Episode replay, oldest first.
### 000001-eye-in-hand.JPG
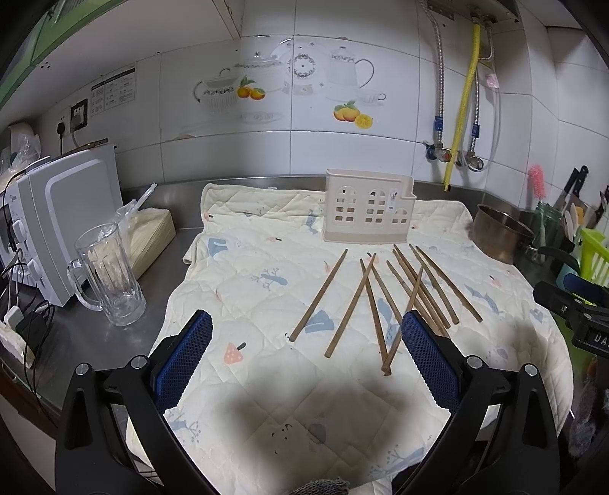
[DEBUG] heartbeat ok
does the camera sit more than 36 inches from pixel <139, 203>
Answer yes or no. No
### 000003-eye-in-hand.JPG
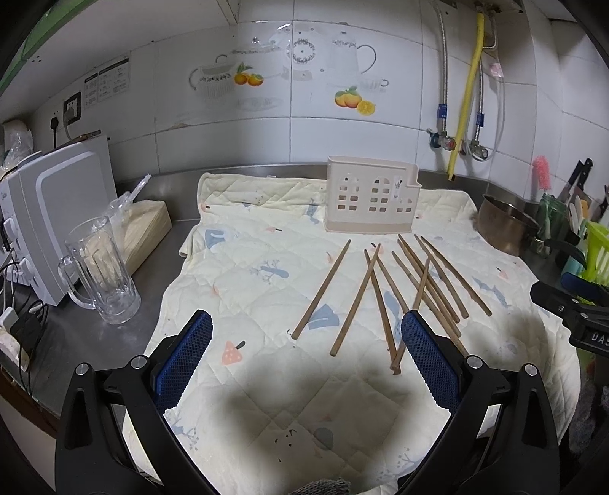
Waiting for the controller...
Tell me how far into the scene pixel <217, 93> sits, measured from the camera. 16.2 inches
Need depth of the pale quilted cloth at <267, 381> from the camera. 7.8 inches
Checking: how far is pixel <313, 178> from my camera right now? 20.4 inches
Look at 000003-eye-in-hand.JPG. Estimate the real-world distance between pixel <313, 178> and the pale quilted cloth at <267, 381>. 17.0 inches
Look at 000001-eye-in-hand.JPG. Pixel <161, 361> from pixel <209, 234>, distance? 17.1 inches
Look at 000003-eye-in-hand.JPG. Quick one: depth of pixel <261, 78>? 16.1 inches
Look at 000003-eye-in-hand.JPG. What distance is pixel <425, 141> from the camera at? 20.6 inches
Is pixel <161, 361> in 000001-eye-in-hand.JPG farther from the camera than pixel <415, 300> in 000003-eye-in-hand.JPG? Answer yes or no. No
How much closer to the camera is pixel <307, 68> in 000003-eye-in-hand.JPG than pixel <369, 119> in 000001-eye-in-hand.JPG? 3.6 inches
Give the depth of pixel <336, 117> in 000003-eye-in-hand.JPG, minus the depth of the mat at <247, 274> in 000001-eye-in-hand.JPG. 4.0 inches
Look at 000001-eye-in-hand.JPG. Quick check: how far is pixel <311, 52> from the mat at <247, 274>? 20.0 inches
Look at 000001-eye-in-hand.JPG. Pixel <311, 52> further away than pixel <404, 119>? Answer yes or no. No
